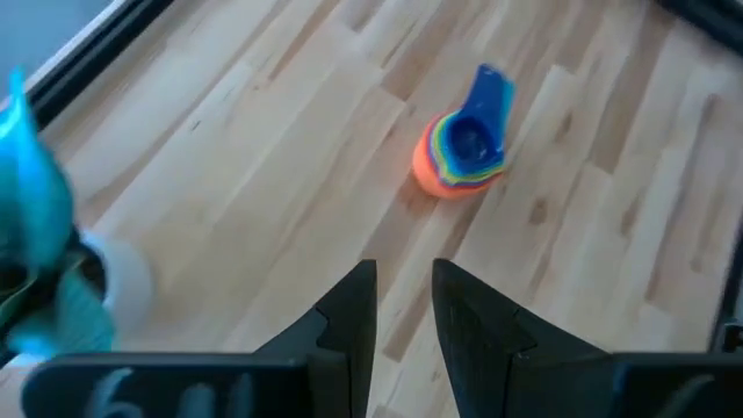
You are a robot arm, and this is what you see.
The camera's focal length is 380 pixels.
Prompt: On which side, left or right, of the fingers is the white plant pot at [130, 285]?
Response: left

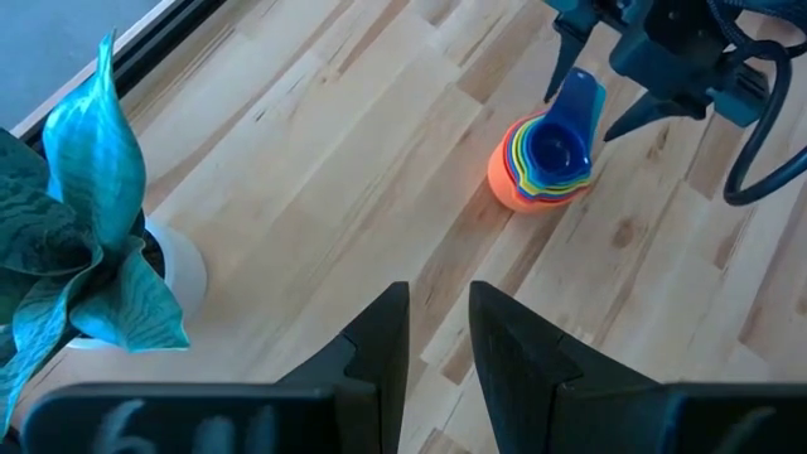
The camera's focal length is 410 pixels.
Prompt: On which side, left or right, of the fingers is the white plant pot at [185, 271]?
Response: left

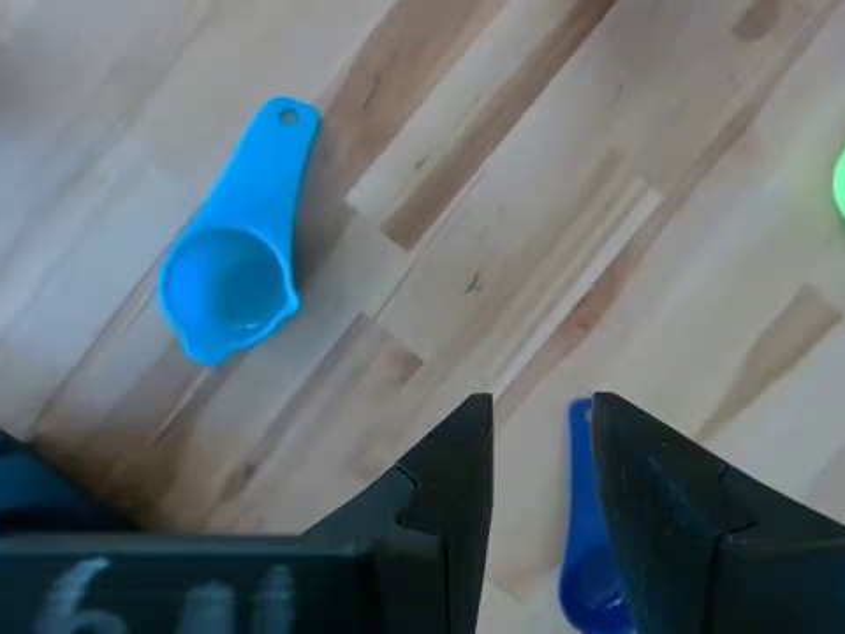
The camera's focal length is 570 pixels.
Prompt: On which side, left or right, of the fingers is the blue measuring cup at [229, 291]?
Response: left

